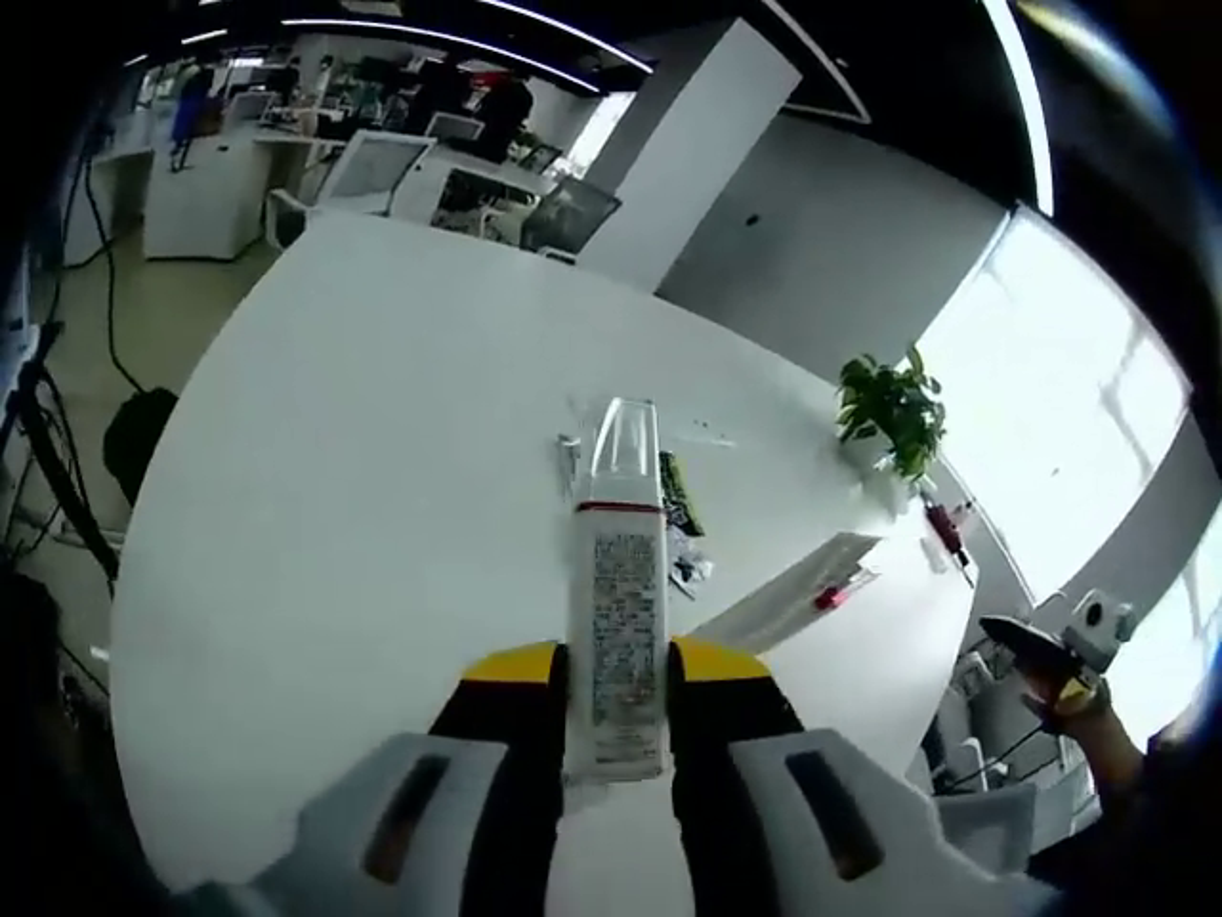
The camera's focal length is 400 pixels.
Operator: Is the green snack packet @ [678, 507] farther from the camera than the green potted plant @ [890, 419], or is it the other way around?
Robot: the green potted plant
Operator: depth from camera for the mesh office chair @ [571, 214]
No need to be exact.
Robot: 181 centimetres
